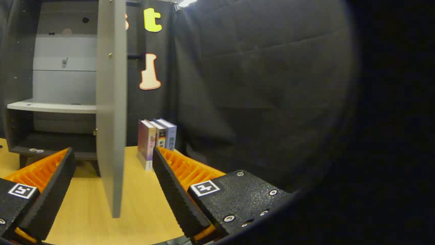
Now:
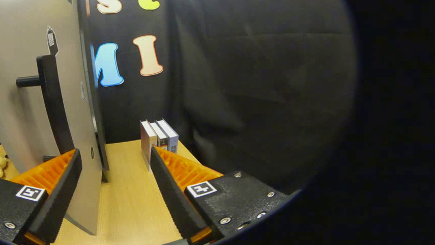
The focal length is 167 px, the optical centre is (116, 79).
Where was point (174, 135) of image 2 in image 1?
[173, 127]
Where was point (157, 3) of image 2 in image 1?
[160, 27]
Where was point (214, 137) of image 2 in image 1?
[207, 150]
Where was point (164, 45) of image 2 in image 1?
[163, 63]
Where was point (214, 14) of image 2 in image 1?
[209, 36]
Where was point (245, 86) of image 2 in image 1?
[237, 98]
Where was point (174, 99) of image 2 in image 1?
[169, 113]
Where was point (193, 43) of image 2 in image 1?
[189, 62]
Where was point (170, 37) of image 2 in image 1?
[169, 58]
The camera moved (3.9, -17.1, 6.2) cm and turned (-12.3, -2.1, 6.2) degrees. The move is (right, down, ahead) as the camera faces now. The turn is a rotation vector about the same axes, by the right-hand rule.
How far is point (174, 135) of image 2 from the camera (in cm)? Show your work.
Same point in image 1: (173, 127)
Lens distortion: too large to triangulate
Depth ≈ 52.6 cm
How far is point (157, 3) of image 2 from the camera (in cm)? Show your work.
Same point in image 1: (160, 27)
Lens distortion: too large to triangulate
Depth ≈ 110.0 cm
